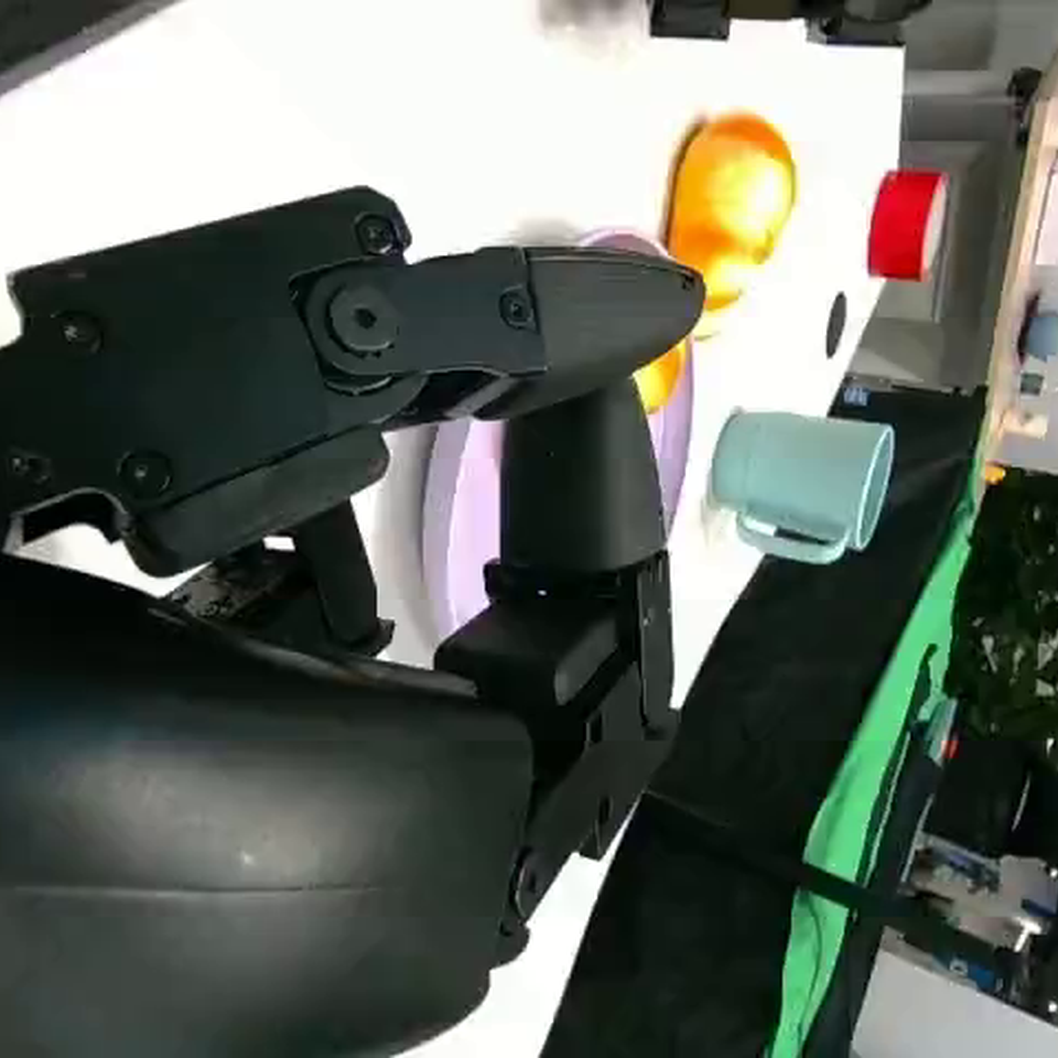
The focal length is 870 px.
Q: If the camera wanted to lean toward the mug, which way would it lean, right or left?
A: Right
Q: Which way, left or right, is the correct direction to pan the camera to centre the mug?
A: Right
